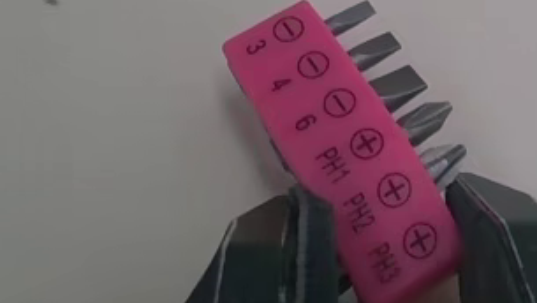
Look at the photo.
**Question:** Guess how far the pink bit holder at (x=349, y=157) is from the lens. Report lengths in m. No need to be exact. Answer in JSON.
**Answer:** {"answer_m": 0.10}

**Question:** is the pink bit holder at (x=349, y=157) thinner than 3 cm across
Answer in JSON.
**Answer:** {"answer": true}

